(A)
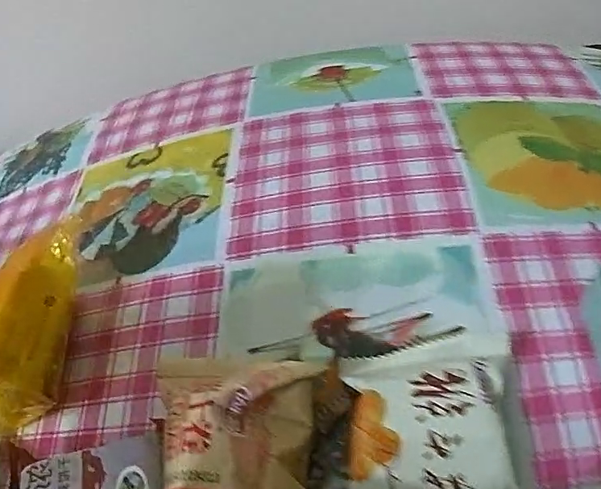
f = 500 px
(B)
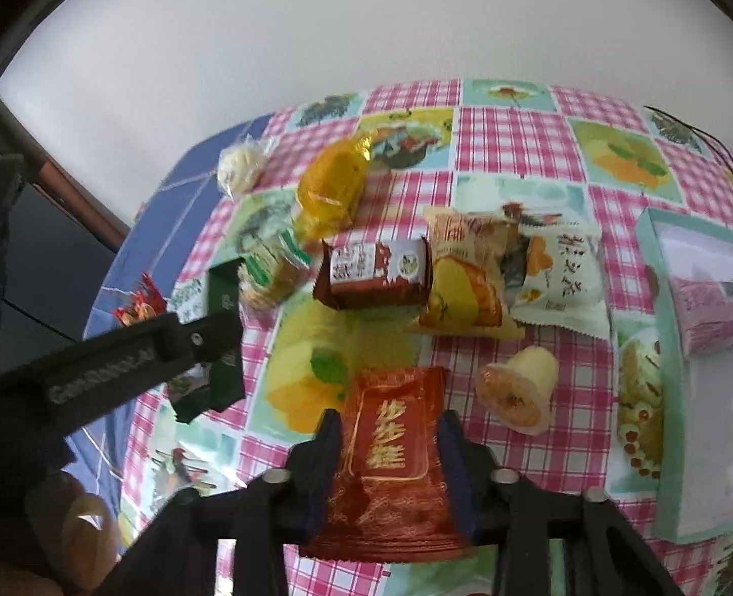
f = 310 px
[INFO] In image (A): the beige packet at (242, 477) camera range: 135 mm
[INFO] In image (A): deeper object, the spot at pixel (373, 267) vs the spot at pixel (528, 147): the spot at pixel (528, 147)
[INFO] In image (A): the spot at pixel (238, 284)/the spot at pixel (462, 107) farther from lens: the spot at pixel (462, 107)
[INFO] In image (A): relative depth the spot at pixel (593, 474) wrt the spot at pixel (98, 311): -102 mm
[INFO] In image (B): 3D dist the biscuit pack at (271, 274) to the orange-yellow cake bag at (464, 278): 143 mm
